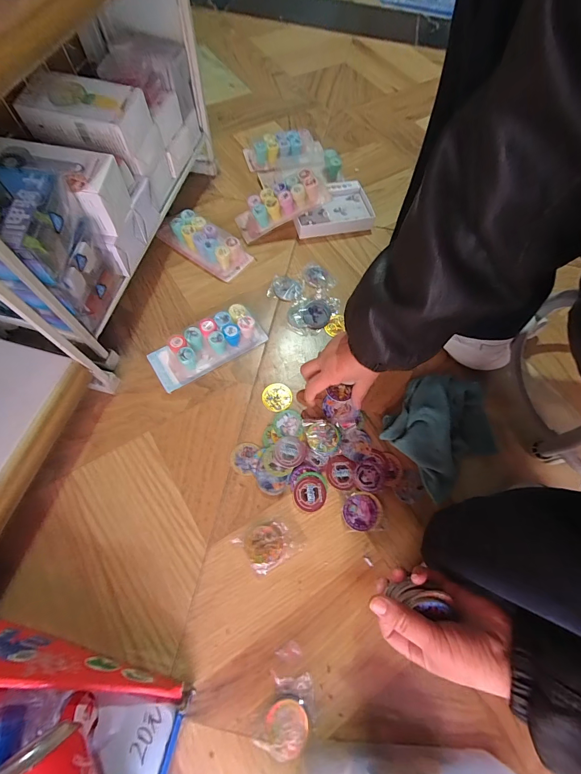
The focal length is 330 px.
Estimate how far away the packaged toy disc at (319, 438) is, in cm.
48.3
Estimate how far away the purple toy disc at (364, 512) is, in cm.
44.8
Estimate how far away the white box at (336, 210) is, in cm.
65.6
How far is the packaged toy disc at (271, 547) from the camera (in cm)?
42.1
